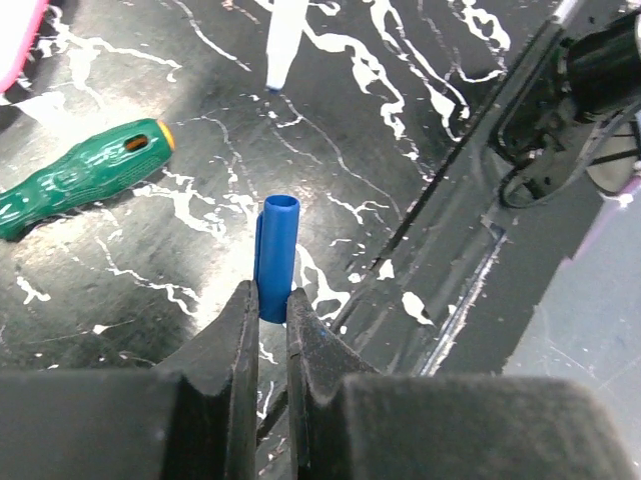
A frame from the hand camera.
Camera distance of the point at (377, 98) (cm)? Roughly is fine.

28

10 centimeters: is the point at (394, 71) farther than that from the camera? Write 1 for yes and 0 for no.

1

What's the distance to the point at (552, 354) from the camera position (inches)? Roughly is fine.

13

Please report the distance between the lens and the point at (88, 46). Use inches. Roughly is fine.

8

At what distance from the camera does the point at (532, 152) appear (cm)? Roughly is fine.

32

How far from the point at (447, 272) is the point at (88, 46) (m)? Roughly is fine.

0.25

